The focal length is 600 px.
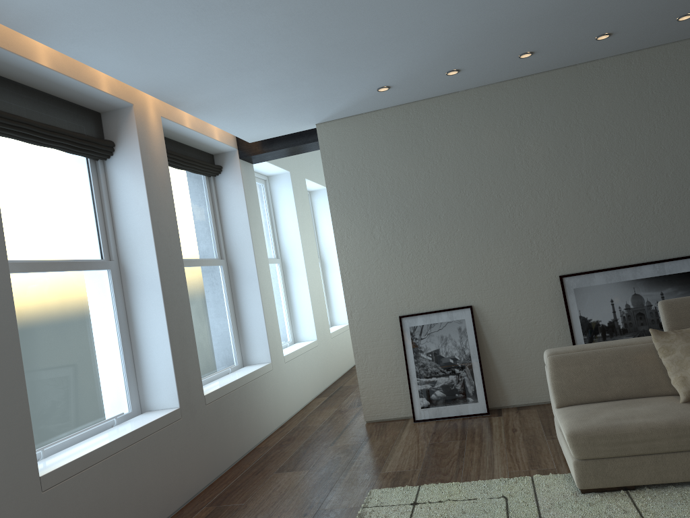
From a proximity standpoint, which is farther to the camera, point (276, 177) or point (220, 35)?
point (276, 177)

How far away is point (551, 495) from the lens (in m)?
3.40

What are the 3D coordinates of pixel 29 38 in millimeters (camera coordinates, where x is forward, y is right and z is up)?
(3553, -1877, 1312)

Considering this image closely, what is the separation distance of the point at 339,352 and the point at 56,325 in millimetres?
5615

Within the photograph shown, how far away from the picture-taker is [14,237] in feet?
12.0

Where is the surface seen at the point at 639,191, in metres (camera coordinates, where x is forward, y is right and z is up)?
(5.28, 2.61, 0.60)

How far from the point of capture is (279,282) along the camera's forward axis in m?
8.02

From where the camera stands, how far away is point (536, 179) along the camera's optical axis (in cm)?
549

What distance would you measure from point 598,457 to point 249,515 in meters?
2.19

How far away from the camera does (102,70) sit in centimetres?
384

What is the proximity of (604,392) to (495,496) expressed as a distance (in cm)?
97

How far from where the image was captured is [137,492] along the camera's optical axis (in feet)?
12.5

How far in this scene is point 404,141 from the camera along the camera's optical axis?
576cm

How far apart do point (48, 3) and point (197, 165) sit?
305cm

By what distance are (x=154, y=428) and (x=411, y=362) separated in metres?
2.49

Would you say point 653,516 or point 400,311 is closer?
point 653,516

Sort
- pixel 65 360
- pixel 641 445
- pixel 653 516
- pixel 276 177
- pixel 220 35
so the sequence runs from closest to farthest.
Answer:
pixel 653 516 < pixel 641 445 < pixel 220 35 < pixel 65 360 < pixel 276 177

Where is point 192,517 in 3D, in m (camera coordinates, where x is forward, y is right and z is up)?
(4.05, -1.03, -1.75)

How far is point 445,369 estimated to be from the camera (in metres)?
5.57

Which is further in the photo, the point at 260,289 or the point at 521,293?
the point at 260,289

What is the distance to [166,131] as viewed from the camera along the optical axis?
212 inches

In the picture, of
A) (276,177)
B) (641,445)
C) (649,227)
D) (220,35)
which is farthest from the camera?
(276,177)

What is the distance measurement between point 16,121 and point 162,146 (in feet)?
4.40
